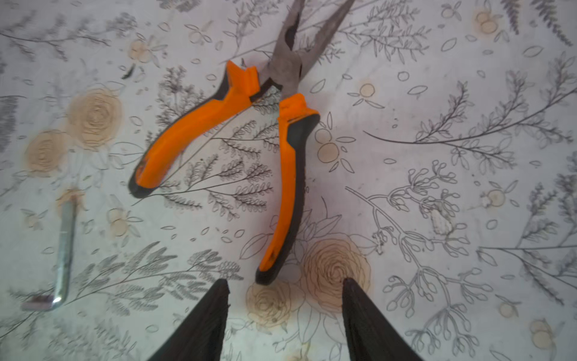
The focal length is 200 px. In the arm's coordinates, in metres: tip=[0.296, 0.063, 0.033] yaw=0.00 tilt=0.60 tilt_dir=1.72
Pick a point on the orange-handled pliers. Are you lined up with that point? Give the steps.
Orange-handled pliers: pixel (245, 85)
Spot straight below the gripper: (286, 274)
Gap right in the picture ≈ -0.020 m
Gap up in the picture ≈ 0.097 m
Picture right, in the arm's axes = (cos(yaw), sin(yaw)) = (cos(0.00), sin(0.00)) = (1.000, 0.000)
Picture up, in the arm's axes = (-sin(yaw), cos(yaw)) = (0.000, 1.000)
Move = gap right * picture right + gap up * picture up = -0.020 * (1.000, 0.000) + 0.097 * (0.000, 1.000) = (-0.020, 0.097) m
Target = tip + move = (0.296, 0.063) + (-0.020, 0.097) = (0.276, 0.160) m
Length of the move = sqrt((-0.020)^2 + 0.097^2) = 0.099 m
Lined up (within 0.02 m)? 0.099 >= 0.02, so no
